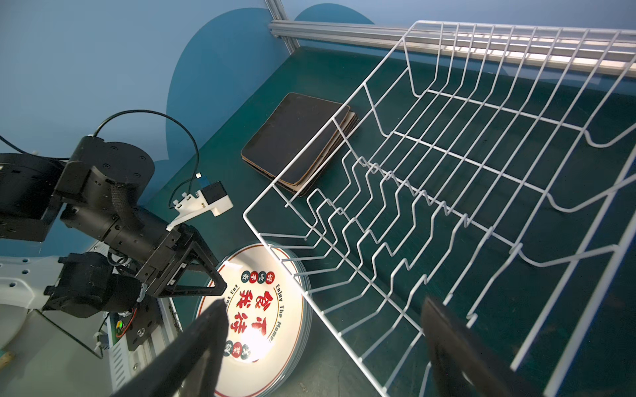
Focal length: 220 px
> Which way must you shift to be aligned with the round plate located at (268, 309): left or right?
Hmm, left.
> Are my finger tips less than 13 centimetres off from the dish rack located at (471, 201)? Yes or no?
no
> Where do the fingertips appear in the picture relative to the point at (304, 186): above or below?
The fingertips appear below the point at (304, 186) in the picture.
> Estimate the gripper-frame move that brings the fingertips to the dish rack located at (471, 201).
The hand-frame displacement from the fingertips to the dish rack located at (471, 201) is 21.5 centimetres to the right, 7.2 centimetres down and 21.3 centimetres forward.
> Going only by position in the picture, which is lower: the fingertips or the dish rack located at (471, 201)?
In the picture, the fingertips appear lower than the dish rack located at (471, 201).
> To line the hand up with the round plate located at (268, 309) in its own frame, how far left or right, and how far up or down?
It's 8.3 centimetres to the left and 23.7 centimetres down.
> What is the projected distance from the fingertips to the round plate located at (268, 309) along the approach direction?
17.4 centimetres or so.
